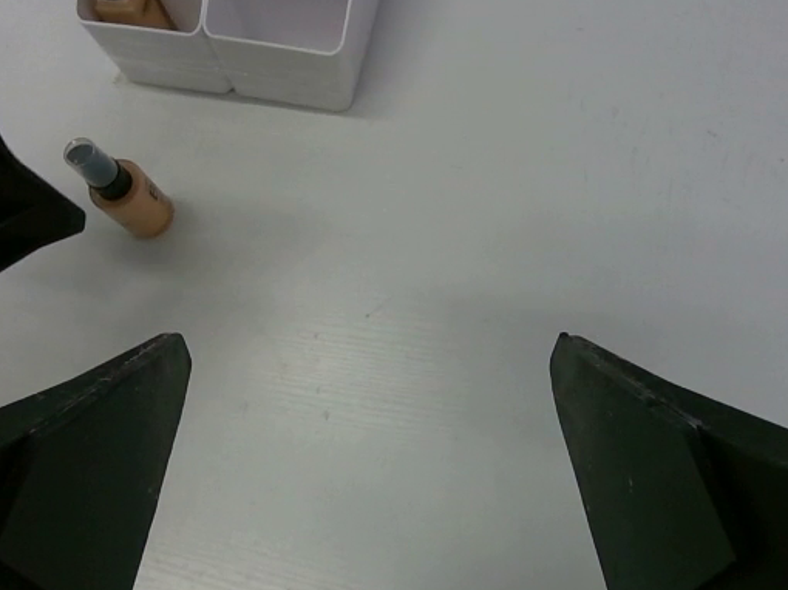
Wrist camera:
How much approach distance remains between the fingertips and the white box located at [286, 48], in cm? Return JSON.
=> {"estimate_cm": 27.1}
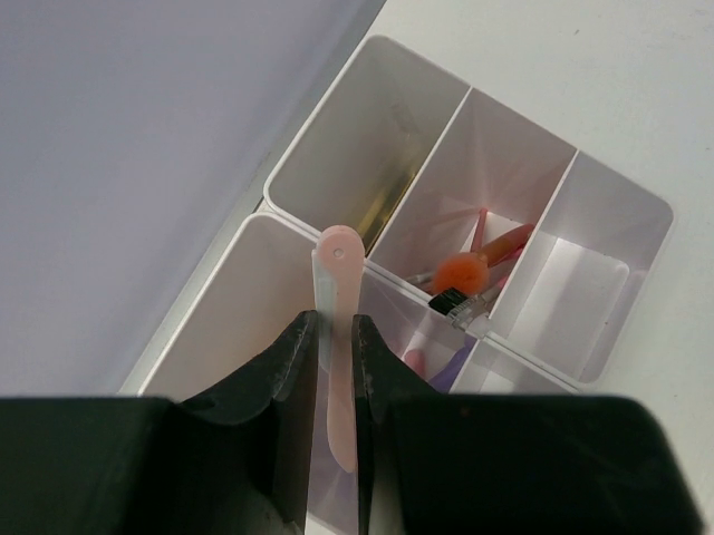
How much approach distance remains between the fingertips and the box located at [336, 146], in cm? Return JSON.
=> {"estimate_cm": 9.6}
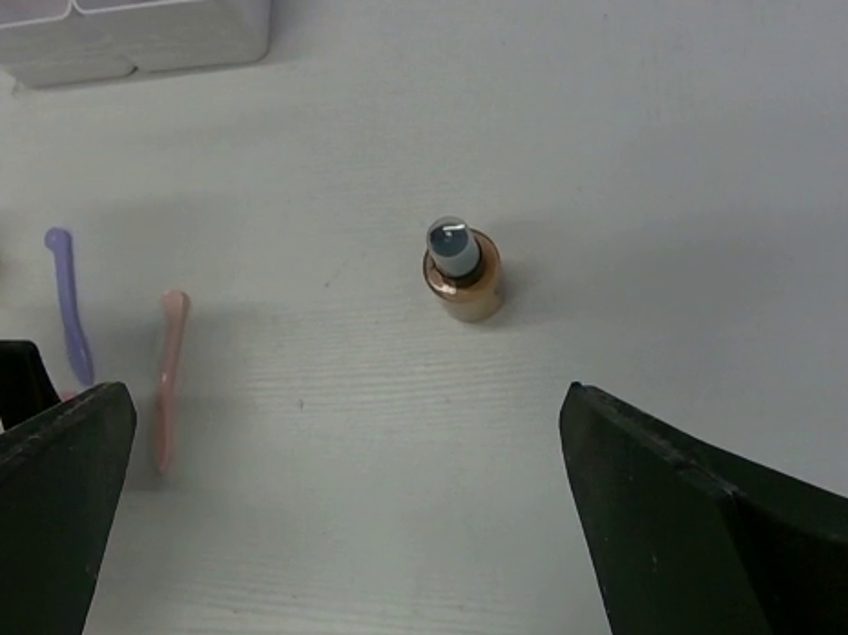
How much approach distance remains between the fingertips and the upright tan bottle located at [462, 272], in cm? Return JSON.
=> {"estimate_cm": 13.5}
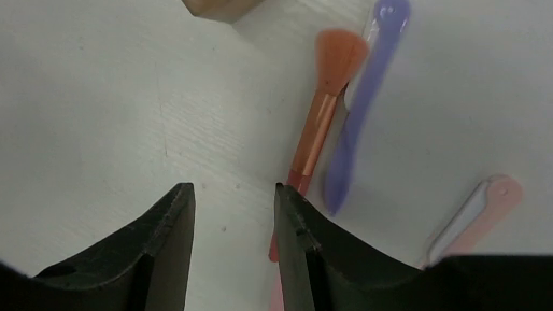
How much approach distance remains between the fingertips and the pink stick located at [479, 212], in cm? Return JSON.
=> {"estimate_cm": 2.0}
